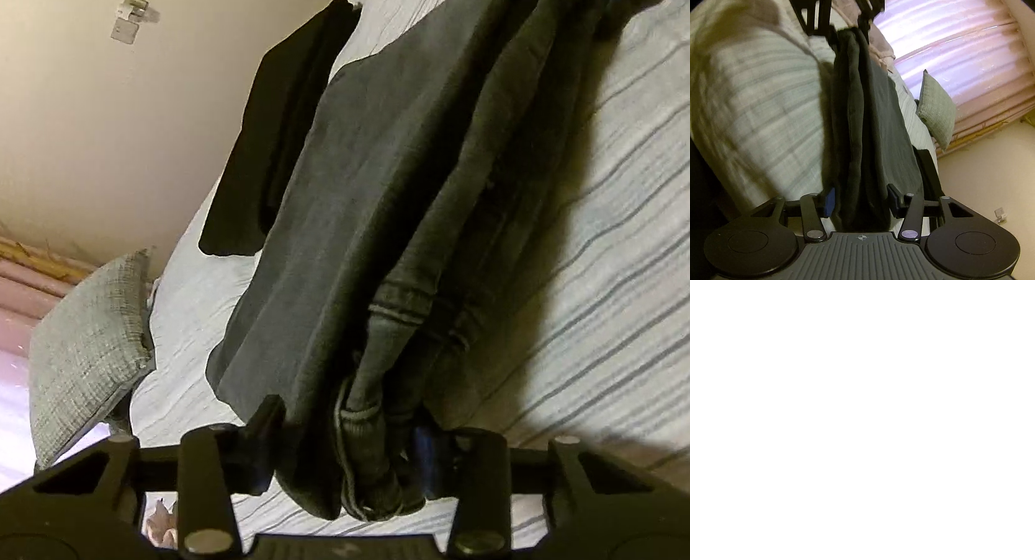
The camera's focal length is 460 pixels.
farther target (the point at (x=83, y=508), the point at (x=514, y=188)) = The point at (x=514, y=188)
farther target (the point at (x=467, y=196), the point at (x=248, y=485)) = The point at (x=467, y=196)
farther target (the point at (x=13, y=510), the point at (x=541, y=106)) = The point at (x=541, y=106)
the point at (x=644, y=548) depth value = 4.9 centimeters
direct distance the point at (x=541, y=106)–the point at (x=644, y=548) = 15.0 centimeters
direct distance the point at (x=514, y=188)–the point at (x=248, y=485) = 12.7 centimeters
